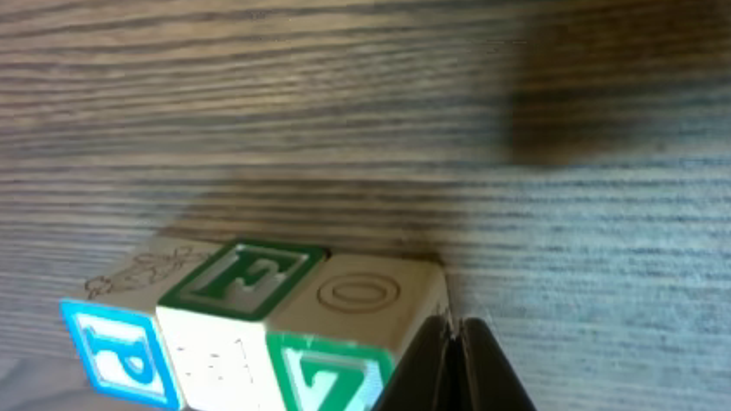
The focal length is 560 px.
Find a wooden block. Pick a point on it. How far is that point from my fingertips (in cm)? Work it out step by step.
Where the fingertips would meet: at (450, 348), depth ≈ 9.5 cm
Wooden block: at (108, 307), depth ≈ 12.9 cm
Forward = object depth - fingertip depth = 12.9 - 9.5 = 3.4 cm
Right of the fingertips ≈ -8.0 cm
Down from the fingertips ≈ 0.4 cm
Distance = √(forward² + right² + down²) = √(3.4² + (-8.0)² + 0.4²) = 8.7 cm
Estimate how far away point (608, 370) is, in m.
0.129
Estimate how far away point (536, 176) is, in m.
0.117
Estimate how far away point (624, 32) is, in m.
0.101
